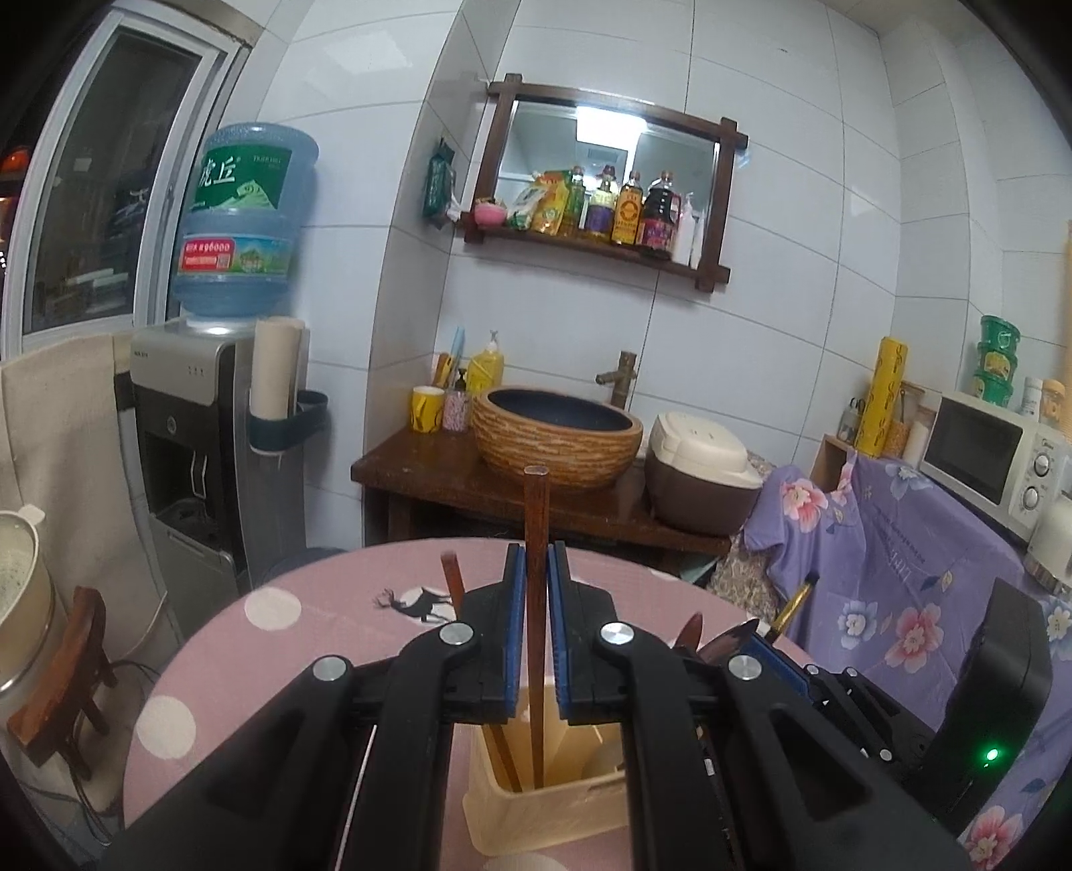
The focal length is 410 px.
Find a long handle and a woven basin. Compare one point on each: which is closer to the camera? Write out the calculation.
Long handle: at (537, 485), depth ~ 10.6 cm
Woven basin: at (582, 439), depth ~ 75.8 cm
Comparison: 10.6 < 75.8
Answer: long handle
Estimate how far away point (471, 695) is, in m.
0.06
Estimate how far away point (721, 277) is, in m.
0.98
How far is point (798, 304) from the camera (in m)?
1.01
